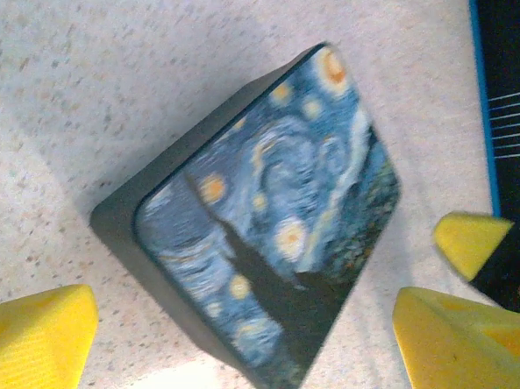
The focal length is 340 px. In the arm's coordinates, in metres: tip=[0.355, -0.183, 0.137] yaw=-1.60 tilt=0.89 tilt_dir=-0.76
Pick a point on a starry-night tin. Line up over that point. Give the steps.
Starry-night tin: at (250, 227)
Where the gripper would land: (159, 280)
Error right in the picture: about 0.045 m
Error up in the picture: about 0.021 m
Picture right, in the arm's axes = (cos(yaw), sin(yaw)) = (cos(-1.60), sin(-1.60)) = (-0.029, -1.000)
Picture up, in the arm's axes = (-sin(yaw), cos(yaw)) = (1.000, -0.029)
Move = error right * picture right + error up * picture up = 0.045 * (-0.029, -1.000) + 0.021 * (1.000, -0.029) = (0.020, -0.046) m
Target = tip + move = (0.355, -0.183) + (0.020, -0.046) = (0.375, -0.229) m
Distance to move = sqrt(0.020^2 + (-0.046)^2) = 0.050 m
Lined up before the move (within 0.02 m)? 0.050 >= 0.02, so no
